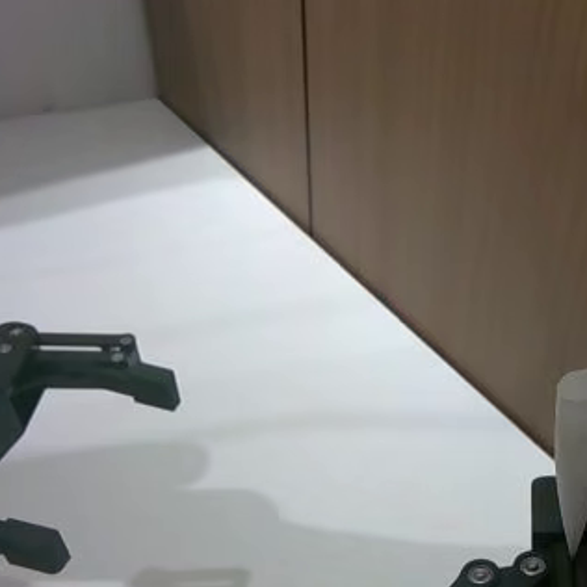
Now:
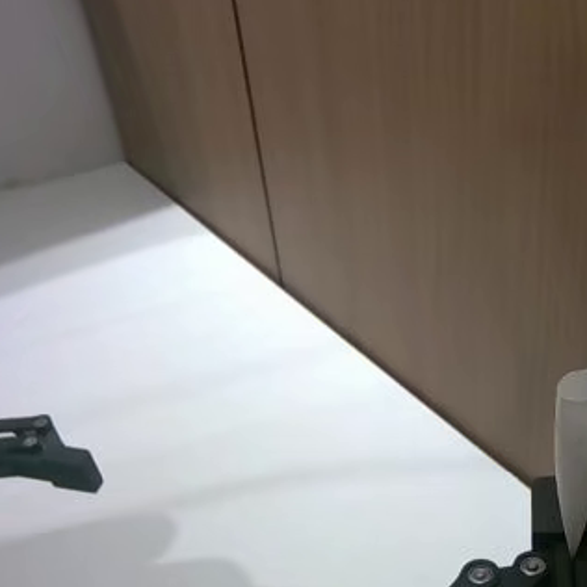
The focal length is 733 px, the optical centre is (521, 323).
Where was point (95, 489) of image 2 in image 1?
[173, 407]
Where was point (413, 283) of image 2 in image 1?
[452, 246]
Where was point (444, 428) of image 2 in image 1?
[466, 388]
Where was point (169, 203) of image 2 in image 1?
[202, 144]
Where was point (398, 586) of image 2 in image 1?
[418, 531]
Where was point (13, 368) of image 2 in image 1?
[48, 290]
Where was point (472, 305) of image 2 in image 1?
[512, 272]
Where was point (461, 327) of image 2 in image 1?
[497, 293]
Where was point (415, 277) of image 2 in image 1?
[455, 240]
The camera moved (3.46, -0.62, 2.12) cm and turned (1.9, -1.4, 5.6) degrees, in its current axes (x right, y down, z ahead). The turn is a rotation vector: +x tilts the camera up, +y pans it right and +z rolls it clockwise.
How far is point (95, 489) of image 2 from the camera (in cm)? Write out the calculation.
Match in image 1: (173, 407)
Lens distortion: small
Corrected for the turn = (173, 407) rotated by (-1.9, 1.4, -5.6) degrees = (204, 463)
Parallax in x = 204 - 95 = 109 px
Pixels from centre = 204 - 521 = -317 px
Depth = (focal length * move right - pixels from centre * move ahead) / parallax = (733 * 3.46 - (-317) * 2.12) / 109 = (2536.18 - (-672.04)) / 109 = 3208.22 / 109 = 29.4 cm
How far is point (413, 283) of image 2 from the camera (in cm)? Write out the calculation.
Match in image 1: (452, 246)
Lens distortion: small
Corrected for the turn = (452, 246) rotated by (-1.9, 1.4, -5.6) degrees = (464, 277)
Parallax in x = 464 - 413 = 51 px
Pixels from centre = 464 - 521 = -57 px
Depth = (focal length * move right - pixels from centre * move ahead) / parallax = (733 * 3.46 - (-57) * 2.12) / 51 = (2536.18 - (-120.84)) / 51 = 2657.02 / 51 = 52.1 cm
